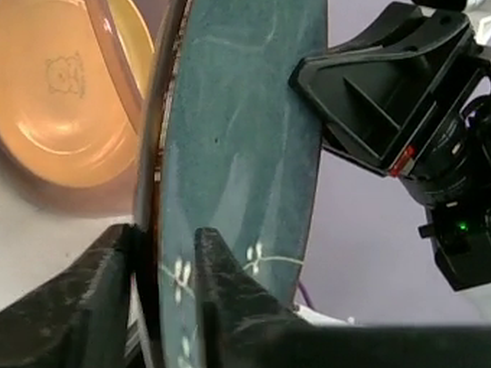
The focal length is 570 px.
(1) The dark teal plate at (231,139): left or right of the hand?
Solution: right
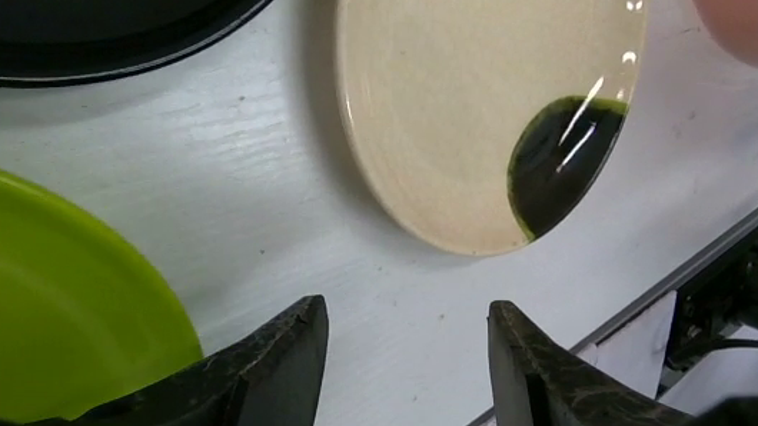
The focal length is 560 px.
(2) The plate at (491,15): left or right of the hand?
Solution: right
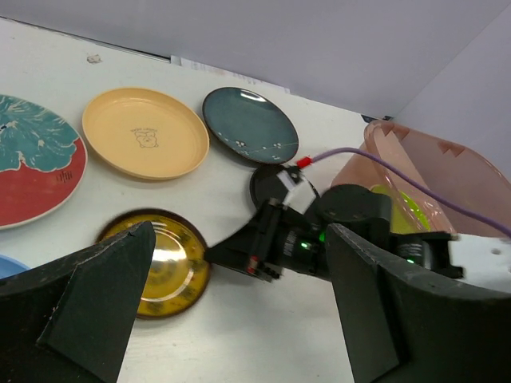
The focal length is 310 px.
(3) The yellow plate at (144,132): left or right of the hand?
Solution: left
